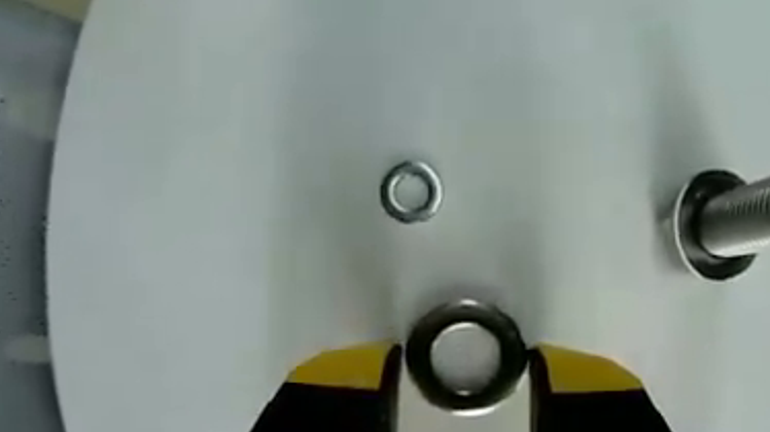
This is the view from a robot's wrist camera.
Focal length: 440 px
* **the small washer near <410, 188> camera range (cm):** 13.4
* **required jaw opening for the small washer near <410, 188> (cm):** 1.8
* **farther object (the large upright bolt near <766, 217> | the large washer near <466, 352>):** large washer
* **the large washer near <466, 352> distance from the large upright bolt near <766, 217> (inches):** 3.6
